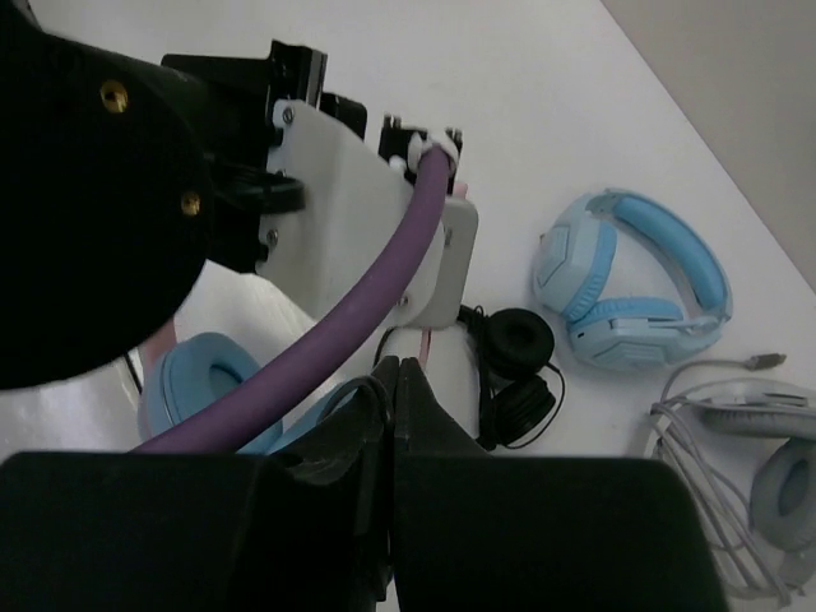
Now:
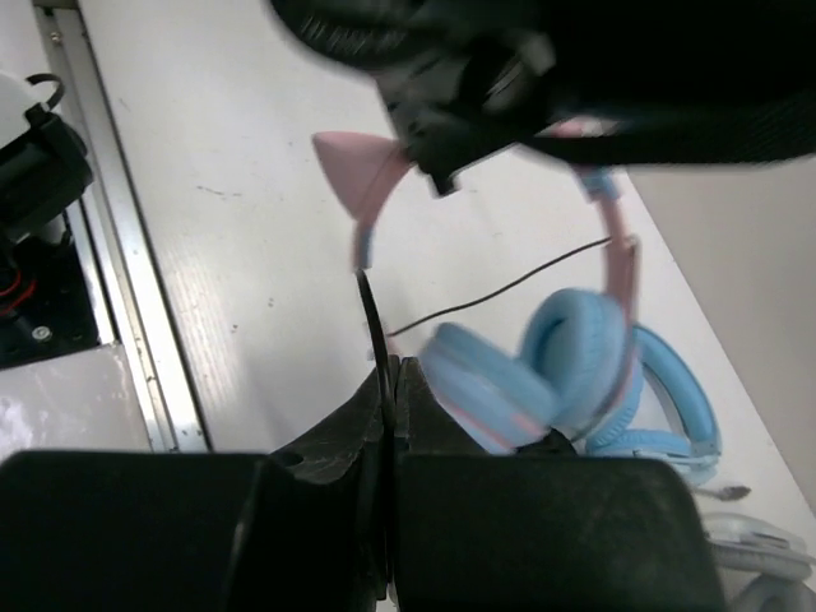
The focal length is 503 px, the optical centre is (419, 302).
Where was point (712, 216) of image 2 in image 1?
[719, 56]
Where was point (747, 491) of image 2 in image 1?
[782, 358]
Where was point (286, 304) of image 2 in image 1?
hidden
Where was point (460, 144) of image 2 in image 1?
moved
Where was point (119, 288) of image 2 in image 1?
hidden
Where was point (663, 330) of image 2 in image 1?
[672, 198]
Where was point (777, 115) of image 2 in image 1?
moved
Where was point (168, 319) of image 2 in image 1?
hidden
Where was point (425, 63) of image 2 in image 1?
moved
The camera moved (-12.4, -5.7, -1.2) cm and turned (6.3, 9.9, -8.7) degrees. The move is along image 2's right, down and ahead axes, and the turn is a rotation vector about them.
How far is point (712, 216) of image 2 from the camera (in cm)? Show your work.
Same point in image 1: (719, 56)
Lens distortion: small
Corrected for the turn = (719, 56) rotated by (-6.3, -9.9, 8.7) degrees = (627, 174)
Shift in x = 627 - 712 = -85 px
Pixels from centre = 627 - 419 = 208 px
Depth = (focal length × move right - pixels from centre × move ahead) / shift = (503 × (-12.4) - 208 × (-1.2)) / (-85) = (-6237.2 - (-249.6)) / (-85) = -5987.6 / (-85) = 70.4 cm
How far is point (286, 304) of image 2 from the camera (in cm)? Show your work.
Same point in image 1: hidden, so can't triangulate
Depth ≈ 47.4 cm
